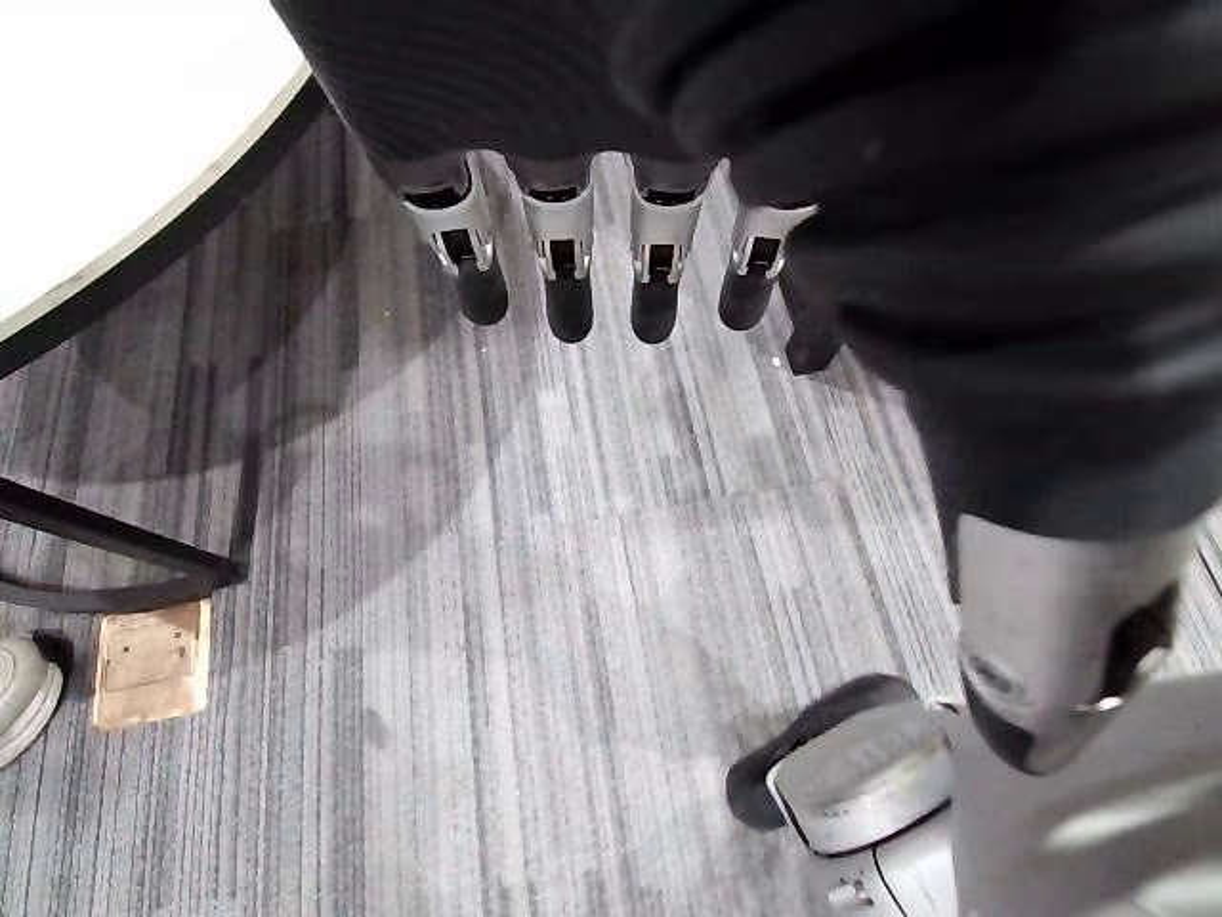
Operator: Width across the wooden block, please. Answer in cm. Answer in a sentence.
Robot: The estimated width of the wooden block is 10.9 cm.
